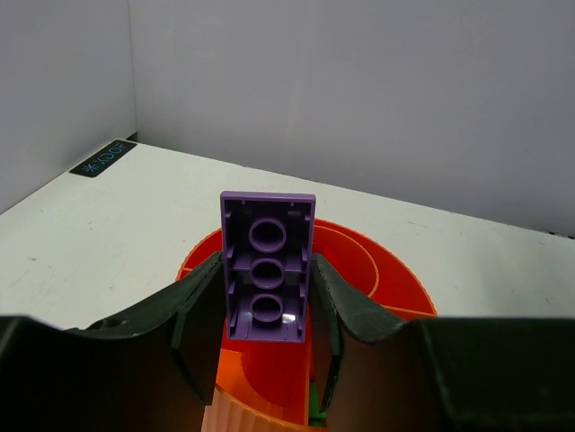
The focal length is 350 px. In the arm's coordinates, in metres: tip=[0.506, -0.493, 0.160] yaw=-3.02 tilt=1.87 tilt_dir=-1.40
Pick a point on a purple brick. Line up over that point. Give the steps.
Purple brick: at (268, 236)
Spot straight below the gripper: (245, 409)
Offset right in the picture ≈ -0.002 m
Offset up in the picture ≈ -0.012 m, ignoring height (the point only appears above the landing spot because of the viewpoint)
Picture right, in the arm's axes = (cos(yaw), sin(yaw)) = (cos(-3.02), sin(-3.02)) = (-0.993, -0.121)
Picture up, in the arm's axes = (-sin(yaw), cos(yaw)) = (0.121, -0.993)
Move = offset right × picture right + offset up × picture up = -0.002 × (-0.993, -0.121) + (-0.012) × (0.121, -0.993) = (0.001, 0.012) m
Target = tip + move = (0.506, -0.493) + (0.001, 0.012) = (0.507, -0.481) m
Length of the move = √(0.001² + 0.012²) = 0.012 m
Lined up already (within 0.02 m)? 0.012 < 0.02, so yes
